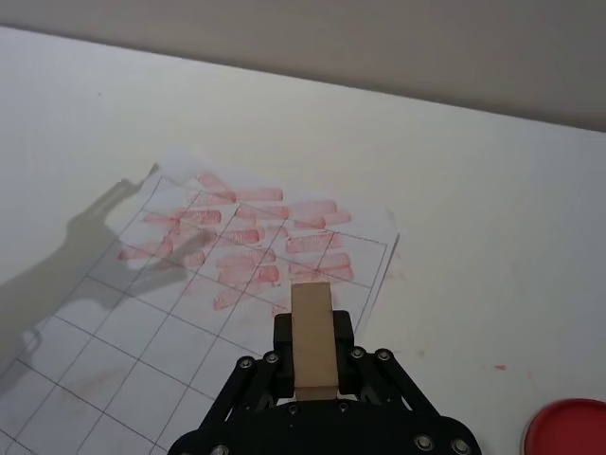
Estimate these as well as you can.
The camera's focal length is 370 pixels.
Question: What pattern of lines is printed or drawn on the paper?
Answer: A grid

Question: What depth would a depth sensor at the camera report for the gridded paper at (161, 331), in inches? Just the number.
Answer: 9.9

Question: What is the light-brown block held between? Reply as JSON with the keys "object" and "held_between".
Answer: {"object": "light-brown block", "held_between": "black gripper fingers"}

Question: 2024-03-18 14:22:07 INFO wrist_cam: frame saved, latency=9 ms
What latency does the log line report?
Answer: The log line reports a latency of 9 ms.

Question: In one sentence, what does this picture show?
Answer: A black robot gripper holds a light-brown wooden block above a white surface, where a sheet of gridded paper covered in red marks lies near a round red object.

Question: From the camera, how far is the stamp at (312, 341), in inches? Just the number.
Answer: 6.0

